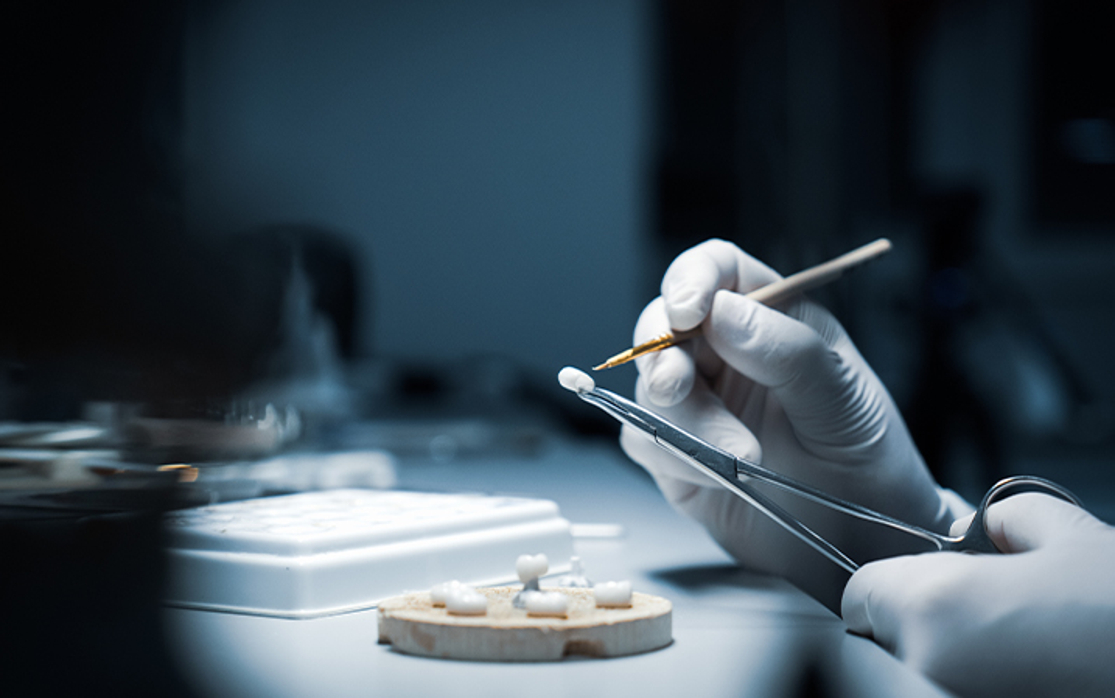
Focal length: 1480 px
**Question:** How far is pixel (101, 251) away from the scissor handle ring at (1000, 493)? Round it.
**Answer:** Approximately 25 centimeters.

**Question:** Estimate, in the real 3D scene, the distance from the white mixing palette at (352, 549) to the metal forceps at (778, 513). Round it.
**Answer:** Approximately 12 centimeters.

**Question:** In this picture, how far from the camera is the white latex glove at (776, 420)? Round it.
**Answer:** Approximately 50 centimeters.

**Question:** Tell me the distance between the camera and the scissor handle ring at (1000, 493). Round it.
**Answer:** Approximately 41 centimeters.

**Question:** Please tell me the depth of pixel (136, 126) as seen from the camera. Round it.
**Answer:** Approximately 41 centimeters.

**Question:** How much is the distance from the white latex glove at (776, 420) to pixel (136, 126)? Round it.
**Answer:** Approximately 23 centimeters.

